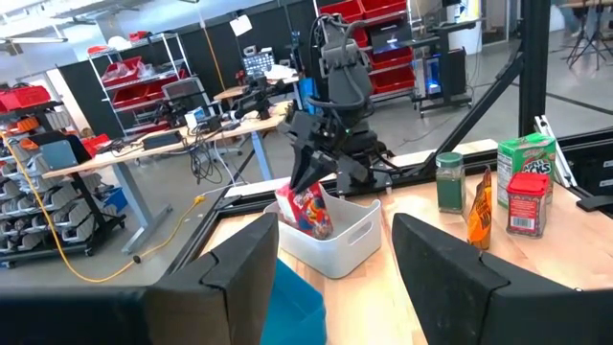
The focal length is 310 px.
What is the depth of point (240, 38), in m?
4.216
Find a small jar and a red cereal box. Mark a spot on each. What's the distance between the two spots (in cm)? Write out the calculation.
Small jar: at (450, 159), depth ≈ 54.2 cm
Red cereal box: at (303, 205), depth ≈ 53.5 cm
Gap across the image ≈ 27.0 cm
Depth gap = 54.2 - 53.5 = 0.7 cm
Straight-line distance = √(gap across the image² + depth gap²) = √(27.0² + 0.7²) = 27.0 cm
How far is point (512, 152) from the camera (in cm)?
49.8
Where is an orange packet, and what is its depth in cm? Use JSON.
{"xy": [480, 216], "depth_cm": 45.1}
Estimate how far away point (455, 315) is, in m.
0.069
